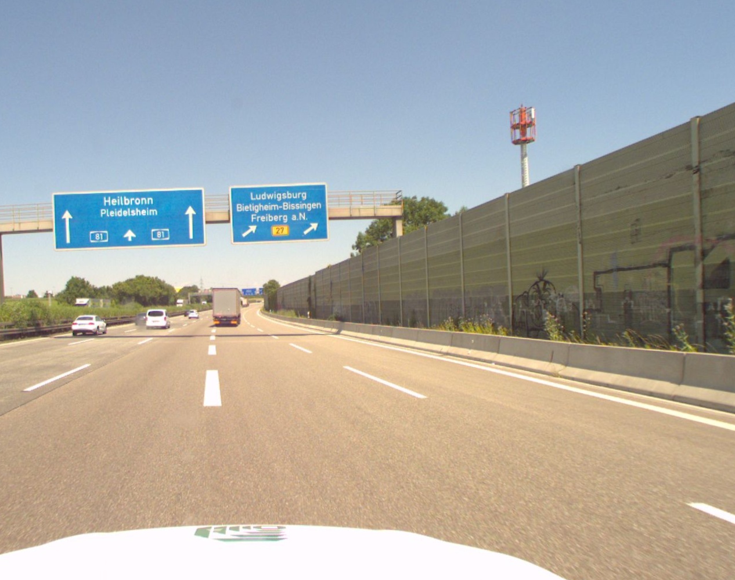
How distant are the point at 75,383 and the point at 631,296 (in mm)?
13630

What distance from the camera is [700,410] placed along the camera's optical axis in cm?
1006

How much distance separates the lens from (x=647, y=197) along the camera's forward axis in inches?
604

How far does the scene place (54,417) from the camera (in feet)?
24.2

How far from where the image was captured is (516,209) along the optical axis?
21.2 m

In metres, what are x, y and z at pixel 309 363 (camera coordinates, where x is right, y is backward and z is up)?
(-1.88, -17.08, -2.19)

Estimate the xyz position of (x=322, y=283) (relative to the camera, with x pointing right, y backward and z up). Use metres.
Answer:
(-4.97, -56.82, 0.62)

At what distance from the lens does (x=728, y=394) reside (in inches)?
407

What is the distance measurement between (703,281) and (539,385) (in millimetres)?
4044

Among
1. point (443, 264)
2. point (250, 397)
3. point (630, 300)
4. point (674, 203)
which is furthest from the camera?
point (443, 264)

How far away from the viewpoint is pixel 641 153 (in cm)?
1547

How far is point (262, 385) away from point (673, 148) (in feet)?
34.3

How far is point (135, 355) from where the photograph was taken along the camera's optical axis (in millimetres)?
18876

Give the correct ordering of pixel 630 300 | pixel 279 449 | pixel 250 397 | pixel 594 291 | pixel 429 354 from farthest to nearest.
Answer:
pixel 429 354, pixel 594 291, pixel 630 300, pixel 250 397, pixel 279 449

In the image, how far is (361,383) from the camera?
12.4 metres

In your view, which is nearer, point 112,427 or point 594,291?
point 112,427

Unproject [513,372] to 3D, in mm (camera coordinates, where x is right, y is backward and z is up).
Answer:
(3471, -15566, -2080)

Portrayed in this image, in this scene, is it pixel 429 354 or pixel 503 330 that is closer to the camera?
pixel 503 330

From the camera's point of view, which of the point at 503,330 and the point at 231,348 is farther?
the point at 231,348

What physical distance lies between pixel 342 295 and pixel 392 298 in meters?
13.6

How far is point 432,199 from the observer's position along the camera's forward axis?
7091 cm

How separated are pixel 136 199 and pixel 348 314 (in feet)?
64.7

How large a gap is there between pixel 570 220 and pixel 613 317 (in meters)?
3.25
